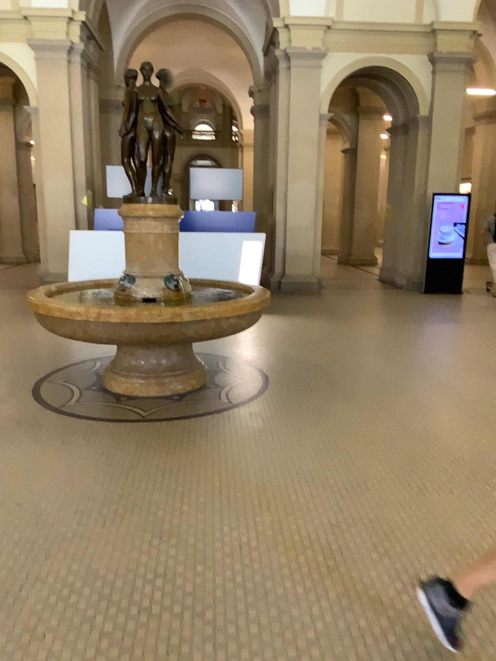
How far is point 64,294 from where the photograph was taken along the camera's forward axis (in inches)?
183

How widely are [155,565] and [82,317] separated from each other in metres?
2.09

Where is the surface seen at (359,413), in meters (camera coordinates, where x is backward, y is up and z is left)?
(-4.06, -0.62, -0.81)

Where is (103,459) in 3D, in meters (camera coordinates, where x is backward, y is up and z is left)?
(-3.26, -0.78, 0.86)

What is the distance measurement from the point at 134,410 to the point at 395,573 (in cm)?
233

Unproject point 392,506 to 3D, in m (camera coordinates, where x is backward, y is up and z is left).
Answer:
(-2.77, -0.89, -0.72)

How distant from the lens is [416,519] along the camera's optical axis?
2.66m

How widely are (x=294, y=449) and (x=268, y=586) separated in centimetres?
132

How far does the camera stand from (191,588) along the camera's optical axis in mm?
2148

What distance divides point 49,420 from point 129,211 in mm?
1682

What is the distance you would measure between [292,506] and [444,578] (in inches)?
31.9

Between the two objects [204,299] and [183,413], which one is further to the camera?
[204,299]

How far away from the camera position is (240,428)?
3.77m

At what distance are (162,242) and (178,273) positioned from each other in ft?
1.09

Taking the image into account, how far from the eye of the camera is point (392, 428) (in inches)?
149

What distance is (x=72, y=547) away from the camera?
2.41 metres

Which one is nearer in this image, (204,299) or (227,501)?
(227,501)

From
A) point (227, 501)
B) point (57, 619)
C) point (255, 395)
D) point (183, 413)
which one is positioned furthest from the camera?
point (255, 395)

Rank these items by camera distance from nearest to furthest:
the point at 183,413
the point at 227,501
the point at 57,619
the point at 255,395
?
the point at 57,619
the point at 227,501
the point at 183,413
the point at 255,395

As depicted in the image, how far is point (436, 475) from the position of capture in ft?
10.2

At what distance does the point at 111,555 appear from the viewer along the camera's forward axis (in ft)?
7.73

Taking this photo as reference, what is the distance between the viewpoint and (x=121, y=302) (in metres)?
4.40
